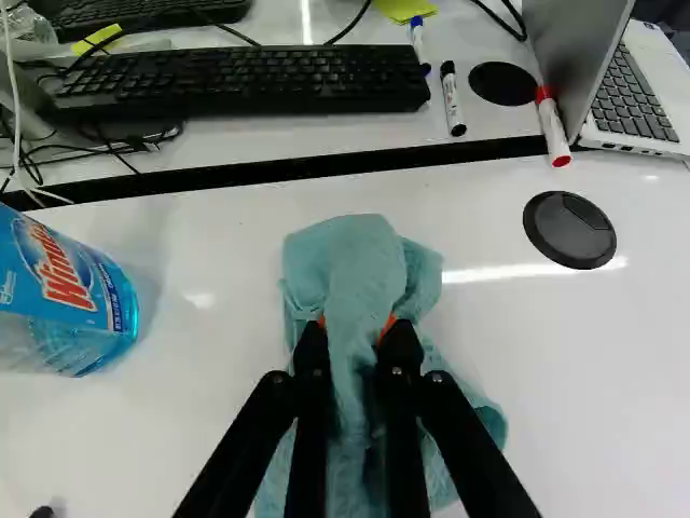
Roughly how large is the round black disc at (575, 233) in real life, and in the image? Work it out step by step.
Real size ≈ 9.1 cm
Edge pixels: (525, 207), (613, 252)
Size in pixels = √((613 - 525)² + (252 - 207)²) = 99 px
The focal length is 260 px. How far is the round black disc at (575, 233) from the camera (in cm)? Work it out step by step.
Depth = focal length · real size / size in pixels = 260 · 9.1 / 99 = 23.9 cm
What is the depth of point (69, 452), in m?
0.18
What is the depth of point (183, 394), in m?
0.20
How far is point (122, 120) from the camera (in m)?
0.29
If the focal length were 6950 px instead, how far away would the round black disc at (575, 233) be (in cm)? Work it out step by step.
Depth = focal length · real size / size in pixels = 6950 · 9.1 / 99 = 638.8 cm
